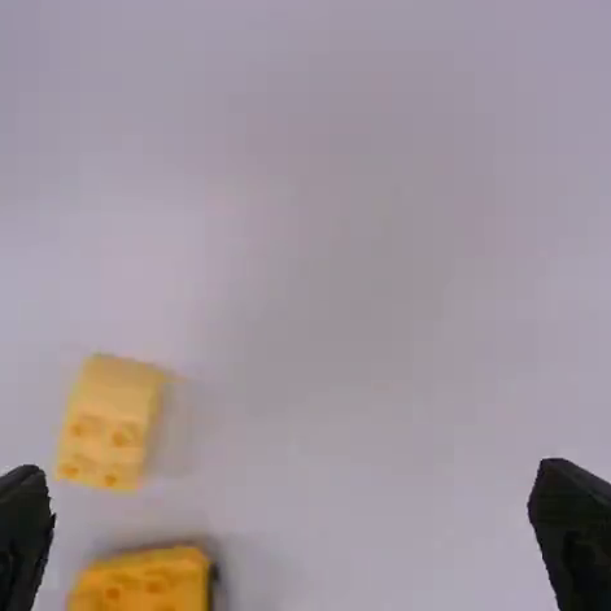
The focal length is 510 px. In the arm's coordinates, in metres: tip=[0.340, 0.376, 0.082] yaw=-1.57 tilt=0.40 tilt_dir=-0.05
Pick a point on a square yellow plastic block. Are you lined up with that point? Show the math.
Square yellow plastic block: at (116, 393)
Going straight down, the gripper lands at: (288, 374)
Error right in the picture ≈ -0.065 m
Error up in the picture ≈ -0.004 m
Picture right, in the arm's axes = (cos(yaw), sin(yaw)) = (cos(-1.57), sin(-1.57)) = (0.001, -1.000)
Picture up, in the arm's axes = (-sin(yaw), cos(yaw)) = (1.000, 0.001)
Move = error right * picture right + error up * picture up = -0.065 * (0.001, -1.000) + (-0.004) * (1.000, 0.001) = (-0.004, 0.065) m
Goal = tip + move = (0.340, 0.376) + (-0.004, 0.065) = (0.336, 0.441) m
Distance to move = sqrt((-0.004)^2 + 0.065^2) = 0.065 m
Lined up (within 0.02 m)? 0.065 >= 0.02, so no
